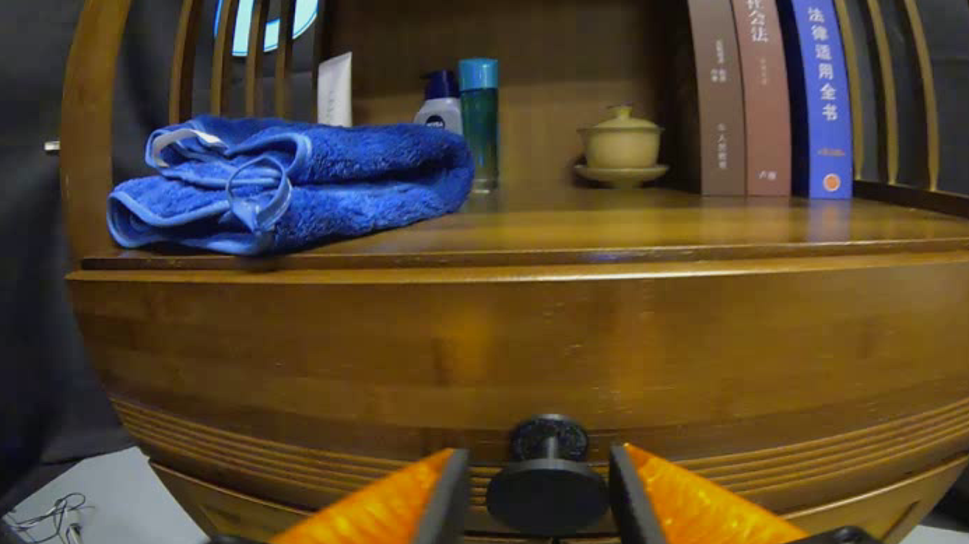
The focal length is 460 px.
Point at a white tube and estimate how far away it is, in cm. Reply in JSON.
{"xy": [334, 88], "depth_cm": 39.0}
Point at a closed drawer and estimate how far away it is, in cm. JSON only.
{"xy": [558, 358], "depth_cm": 14.3}
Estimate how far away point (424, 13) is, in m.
0.432
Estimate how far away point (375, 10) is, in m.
0.431
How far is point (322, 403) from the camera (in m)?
0.151
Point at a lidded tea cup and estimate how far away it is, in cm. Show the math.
Position in the image: (622, 146)
Edges: (581, 137), (659, 157)
Span in the image = √((659 − 581)² + (157 − 137)²) = 81 px
Real span ≈ 7.1 cm
Distance from the camera = focal length × real span ÷ span in the image = 460 × 7.1 ÷ 81 = 40.3 cm
